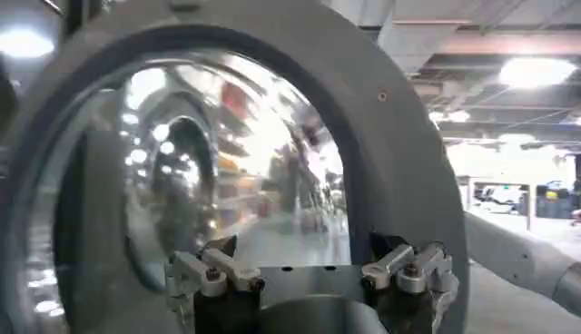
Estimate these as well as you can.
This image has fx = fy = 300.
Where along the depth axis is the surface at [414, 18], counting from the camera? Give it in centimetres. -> 467.6
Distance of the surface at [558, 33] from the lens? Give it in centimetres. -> 533.3
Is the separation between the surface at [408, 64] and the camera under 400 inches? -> Yes.
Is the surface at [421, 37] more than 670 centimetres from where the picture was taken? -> No.
